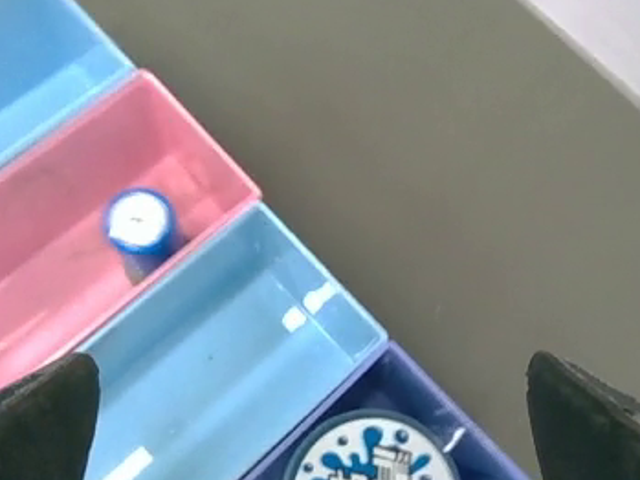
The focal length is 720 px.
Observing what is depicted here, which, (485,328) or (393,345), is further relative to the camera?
(485,328)

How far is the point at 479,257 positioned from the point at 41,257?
212 mm

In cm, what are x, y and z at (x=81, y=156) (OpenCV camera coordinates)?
(-10.2, -3.5, 30.9)

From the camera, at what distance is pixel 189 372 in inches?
12.93

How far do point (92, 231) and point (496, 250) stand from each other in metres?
0.20

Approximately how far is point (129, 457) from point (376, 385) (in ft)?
0.38

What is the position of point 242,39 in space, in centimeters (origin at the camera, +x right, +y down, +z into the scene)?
(-4.1, -10.7, 39.0)

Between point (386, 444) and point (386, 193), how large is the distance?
0.482 ft

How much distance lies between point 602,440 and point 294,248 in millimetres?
182

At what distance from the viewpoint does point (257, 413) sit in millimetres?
324

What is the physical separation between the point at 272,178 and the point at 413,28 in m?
0.12

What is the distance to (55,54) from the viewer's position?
35.9 cm

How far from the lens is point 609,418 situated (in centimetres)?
10.7

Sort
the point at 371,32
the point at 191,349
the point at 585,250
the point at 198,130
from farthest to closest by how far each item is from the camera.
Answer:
the point at 371,32 > the point at 585,250 > the point at 191,349 > the point at 198,130

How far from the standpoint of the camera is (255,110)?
0.38m

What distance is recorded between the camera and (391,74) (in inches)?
15.28

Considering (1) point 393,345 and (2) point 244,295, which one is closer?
(1) point 393,345

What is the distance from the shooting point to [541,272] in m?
0.36

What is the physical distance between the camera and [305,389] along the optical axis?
329 millimetres

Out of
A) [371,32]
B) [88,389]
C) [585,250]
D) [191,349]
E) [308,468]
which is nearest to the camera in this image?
[88,389]

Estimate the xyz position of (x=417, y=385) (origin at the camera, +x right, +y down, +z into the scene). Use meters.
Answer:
(0.037, 0.056, 0.272)

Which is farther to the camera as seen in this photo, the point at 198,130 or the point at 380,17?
the point at 380,17

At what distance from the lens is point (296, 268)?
0.977 ft
